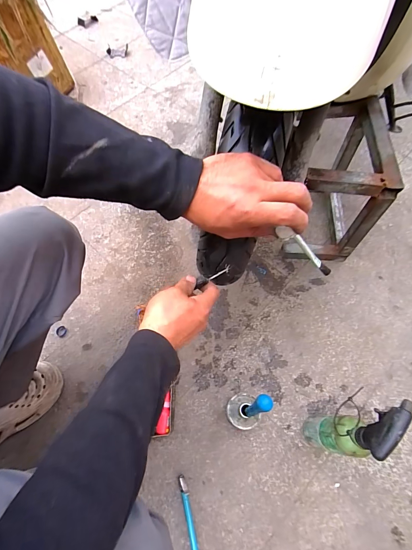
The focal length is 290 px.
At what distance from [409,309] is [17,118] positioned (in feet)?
2.754

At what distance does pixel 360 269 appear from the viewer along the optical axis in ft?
2.539

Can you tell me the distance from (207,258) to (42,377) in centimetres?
47.8

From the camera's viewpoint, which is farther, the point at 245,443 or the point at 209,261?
the point at 245,443

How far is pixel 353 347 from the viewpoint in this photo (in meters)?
0.682

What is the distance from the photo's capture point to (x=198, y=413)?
62.0cm

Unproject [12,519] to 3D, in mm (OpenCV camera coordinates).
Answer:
(-152, 192, 209)

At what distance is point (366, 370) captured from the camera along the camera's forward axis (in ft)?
2.160

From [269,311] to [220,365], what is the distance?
0.609 feet

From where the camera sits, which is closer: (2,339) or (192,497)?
(2,339)

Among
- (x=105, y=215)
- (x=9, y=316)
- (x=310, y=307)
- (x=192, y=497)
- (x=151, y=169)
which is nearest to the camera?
(x=151, y=169)

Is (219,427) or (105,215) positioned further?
(105,215)

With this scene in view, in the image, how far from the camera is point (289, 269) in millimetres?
775

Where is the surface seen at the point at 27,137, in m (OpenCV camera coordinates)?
(-0.165, -0.126, 0.265)

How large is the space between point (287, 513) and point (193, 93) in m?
1.308

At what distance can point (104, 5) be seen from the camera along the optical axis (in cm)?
140.8

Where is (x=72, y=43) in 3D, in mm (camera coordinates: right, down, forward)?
(-596, -1026, 1310)

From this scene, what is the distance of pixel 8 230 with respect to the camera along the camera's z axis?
15.03 inches

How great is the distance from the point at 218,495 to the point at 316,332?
41.4 centimetres

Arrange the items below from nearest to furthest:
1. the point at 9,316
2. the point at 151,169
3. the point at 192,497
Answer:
1. the point at 151,169
2. the point at 9,316
3. the point at 192,497

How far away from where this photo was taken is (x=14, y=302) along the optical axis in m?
0.375

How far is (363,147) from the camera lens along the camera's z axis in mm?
947

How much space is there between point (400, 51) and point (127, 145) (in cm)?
46.6
